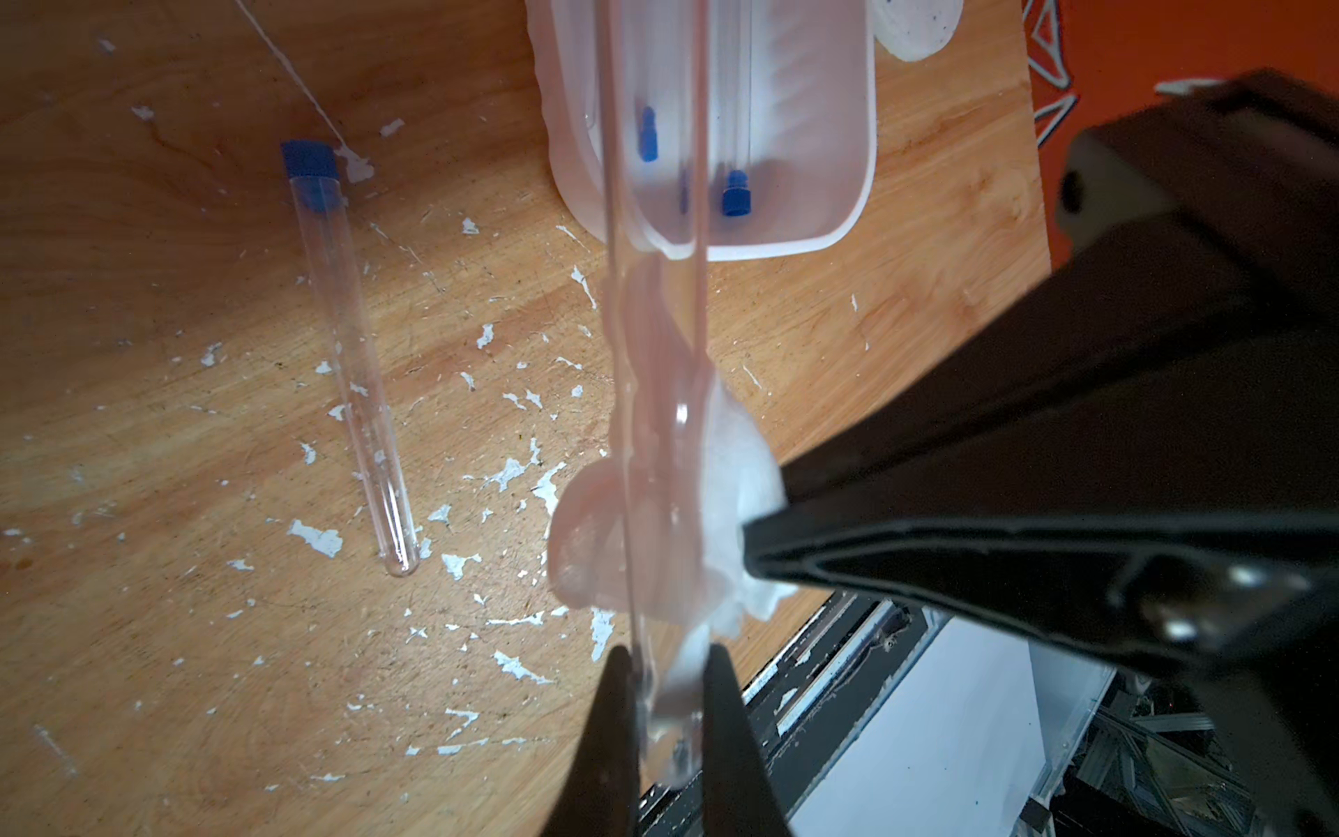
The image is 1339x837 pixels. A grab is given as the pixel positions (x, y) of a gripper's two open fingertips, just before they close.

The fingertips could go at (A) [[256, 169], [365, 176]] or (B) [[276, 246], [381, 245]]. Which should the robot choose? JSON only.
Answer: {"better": "A", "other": "misses"}

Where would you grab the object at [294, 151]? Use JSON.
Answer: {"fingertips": [[200, 163], [407, 179]]}

